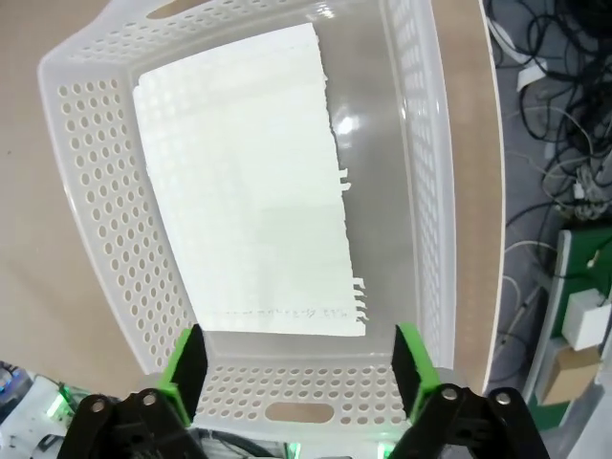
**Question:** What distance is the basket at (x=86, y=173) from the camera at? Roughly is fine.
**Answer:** I'd estimate 19 cm.

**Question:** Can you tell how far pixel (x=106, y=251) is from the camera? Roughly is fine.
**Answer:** Approximately 20 cm.

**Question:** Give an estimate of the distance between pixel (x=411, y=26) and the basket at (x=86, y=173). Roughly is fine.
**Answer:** About 20 cm, straight-line.

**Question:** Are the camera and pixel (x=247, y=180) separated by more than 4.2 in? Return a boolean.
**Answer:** true

